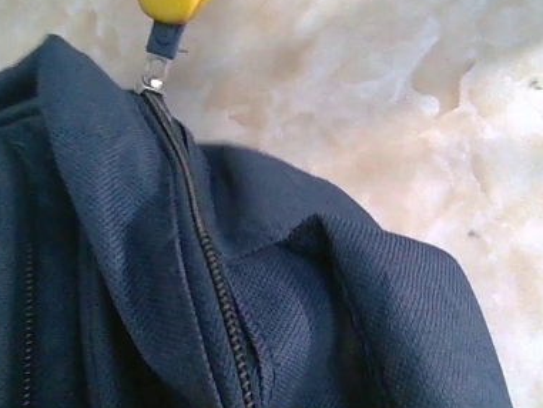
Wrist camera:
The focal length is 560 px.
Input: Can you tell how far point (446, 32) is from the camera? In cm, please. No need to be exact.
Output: 30 cm
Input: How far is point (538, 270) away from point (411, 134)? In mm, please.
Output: 84 mm
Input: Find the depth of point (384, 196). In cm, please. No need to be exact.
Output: 26 cm
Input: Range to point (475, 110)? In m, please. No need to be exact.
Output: 0.27 m
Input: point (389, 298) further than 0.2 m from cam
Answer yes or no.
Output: no
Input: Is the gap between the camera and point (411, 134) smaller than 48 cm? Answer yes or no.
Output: yes
